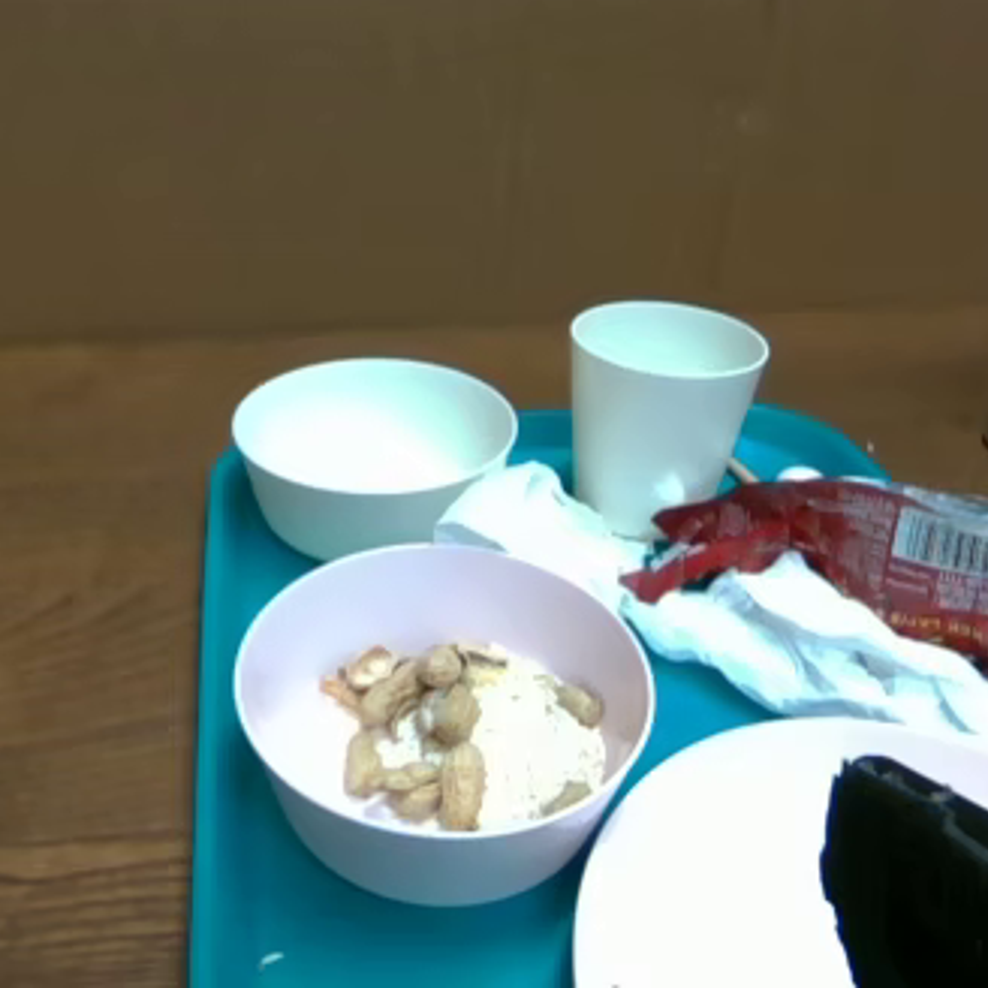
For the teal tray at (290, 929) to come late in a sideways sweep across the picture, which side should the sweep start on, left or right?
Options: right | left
right
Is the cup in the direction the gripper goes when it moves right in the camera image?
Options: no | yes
yes
